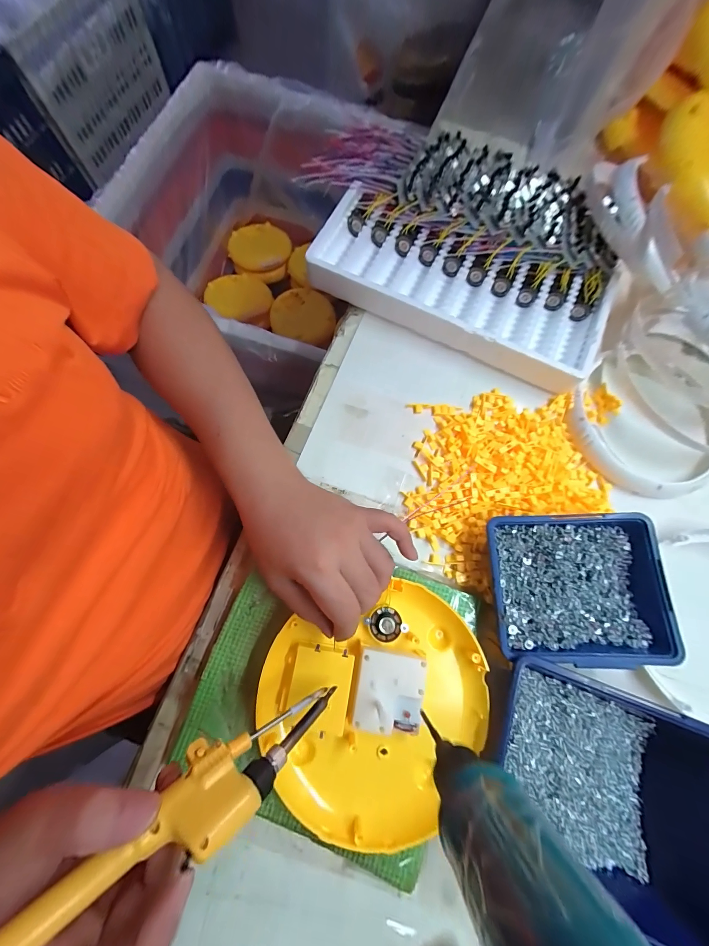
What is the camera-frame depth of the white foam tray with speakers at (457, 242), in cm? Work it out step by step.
Edges: (301, 171), (608, 307)
Physical size across the line of sight ≈ 41.5 cm
Apparent size = √((608 - 301)² + (307 - 171)²) = 336 px
Focal length ≈ 330 px
Depth = focal length × physical size / apparent size = 330 × 41.5 / 336 = 40.8 cm
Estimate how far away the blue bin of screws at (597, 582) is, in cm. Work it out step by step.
Edges: (492, 591), (668, 591)
Physical size across the line of sight ≈ 15.9 cm
Apparent size = 668 - 492 = 176 px
Depth = focal length × physical size / apparent size = 330 × 15.9 / 176 = 29.8 cm
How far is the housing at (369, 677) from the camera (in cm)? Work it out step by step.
Edges: (392, 578), (392, 854)
Physical size across the line of sight ≈ 22.1 cm
Apparent size = 854 - 578 = 276 px
Depth = focal length × physical size / apparent size = 330 × 22.1 / 276 = 26.4 cm
